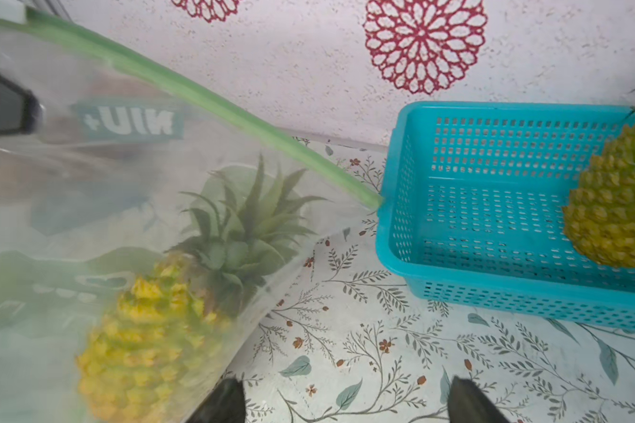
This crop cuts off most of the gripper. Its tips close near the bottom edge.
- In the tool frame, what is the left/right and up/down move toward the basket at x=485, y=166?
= 20.0 cm to the right; 5.9 cm down
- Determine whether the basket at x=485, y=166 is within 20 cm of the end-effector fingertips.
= Nope
